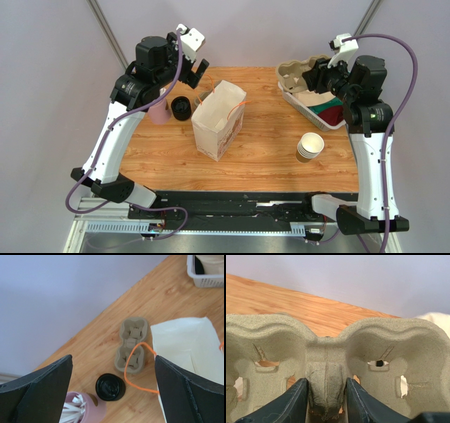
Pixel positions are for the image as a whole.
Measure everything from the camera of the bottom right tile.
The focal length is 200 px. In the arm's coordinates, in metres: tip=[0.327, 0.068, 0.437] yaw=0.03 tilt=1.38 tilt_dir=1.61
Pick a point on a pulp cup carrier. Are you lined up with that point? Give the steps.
Pulp cup carrier: pixel (317, 356)
Going straight down, the gripper lands at: (325, 382)
Offset right in the picture ~ -0.006 m
Offset up in the picture ~ 0.012 m
Picture right, in the arm's axes = (cos(yaw), sin(yaw)) = (cos(0.03), sin(0.03)) = (1.000, 0.030)
Picture up, in the arm's axes = (-sin(yaw), cos(yaw)) = (-0.030, 1.000)
Move = offset right * picture right + offset up * picture up = -0.006 * (1.000, 0.030) + 0.012 * (-0.030, 1.000) = (-0.006, 0.012) m
New position = tip + move = (0.327, 0.068) + (-0.006, 0.012) = (0.321, 0.080) m
Length of the move = sqrt((-0.006)**2 + 0.012**2) = 0.013 m
Lined up (within 0.02 m)? 0.013 < 0.02, so yes
